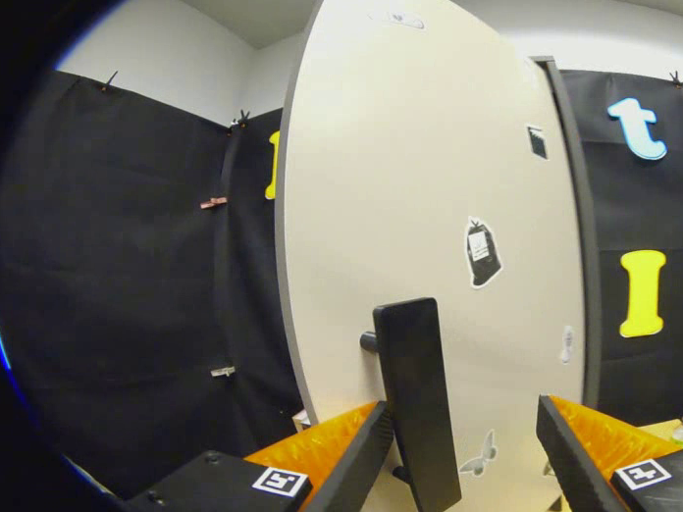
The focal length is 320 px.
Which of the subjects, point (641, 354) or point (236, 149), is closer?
point (641, 354)

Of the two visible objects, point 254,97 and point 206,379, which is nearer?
point 206,379

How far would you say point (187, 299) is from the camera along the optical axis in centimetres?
101.4

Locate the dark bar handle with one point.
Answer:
(416, 404)

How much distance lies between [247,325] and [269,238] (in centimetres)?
33.3

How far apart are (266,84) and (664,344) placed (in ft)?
6.576

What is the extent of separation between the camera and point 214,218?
114.2 cm

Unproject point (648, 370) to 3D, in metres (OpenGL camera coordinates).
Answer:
(0.879, -0.413, -0.575)

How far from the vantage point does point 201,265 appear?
3.541ft

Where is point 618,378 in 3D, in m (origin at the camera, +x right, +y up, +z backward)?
(0.783, -0.434, -0.622)

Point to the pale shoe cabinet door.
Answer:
(423, 227)

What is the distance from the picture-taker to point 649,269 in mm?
612

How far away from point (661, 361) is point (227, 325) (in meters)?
1.449

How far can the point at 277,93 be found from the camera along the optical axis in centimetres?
125.8

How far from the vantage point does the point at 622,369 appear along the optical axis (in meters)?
0.620

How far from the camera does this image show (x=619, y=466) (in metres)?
0.048

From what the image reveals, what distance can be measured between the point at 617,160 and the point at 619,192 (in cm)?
12.6

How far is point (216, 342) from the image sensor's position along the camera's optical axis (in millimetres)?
1060
